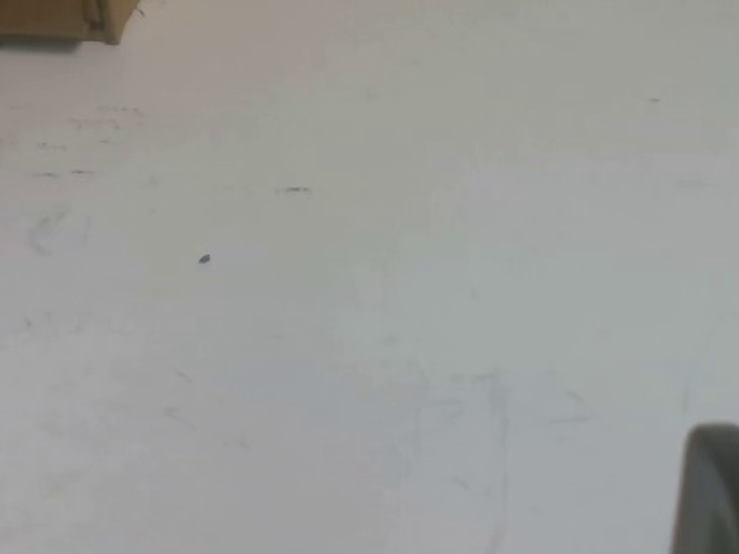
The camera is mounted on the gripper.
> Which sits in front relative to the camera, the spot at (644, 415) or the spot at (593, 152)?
The spot at (644, 415)
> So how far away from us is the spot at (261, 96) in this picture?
0.435 metres
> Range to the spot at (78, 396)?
0.306 metres
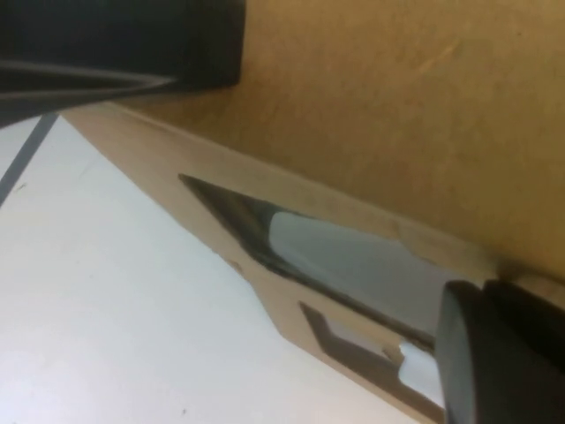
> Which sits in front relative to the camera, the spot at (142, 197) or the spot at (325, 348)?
The spot at (325, 348)
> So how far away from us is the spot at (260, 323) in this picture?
0.432 metres
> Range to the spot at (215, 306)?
0.456 metres
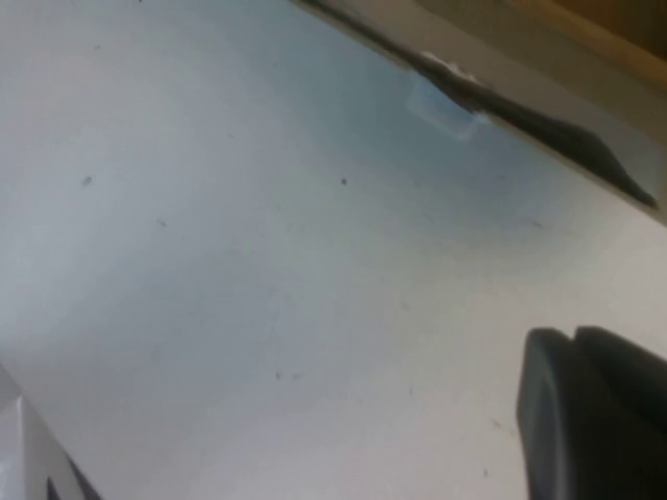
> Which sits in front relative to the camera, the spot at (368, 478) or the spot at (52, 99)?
The spot at (368, 478)
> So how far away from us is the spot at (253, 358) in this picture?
0.383 metres
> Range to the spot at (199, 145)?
0.447 metres
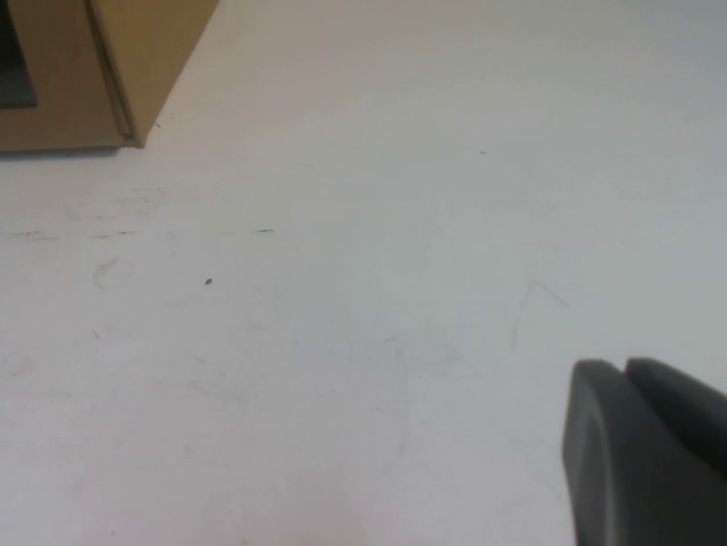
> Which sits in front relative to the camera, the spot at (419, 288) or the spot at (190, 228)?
The spot at (419, 288)
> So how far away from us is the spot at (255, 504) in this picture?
0.252 metres
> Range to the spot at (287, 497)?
0.253 metres
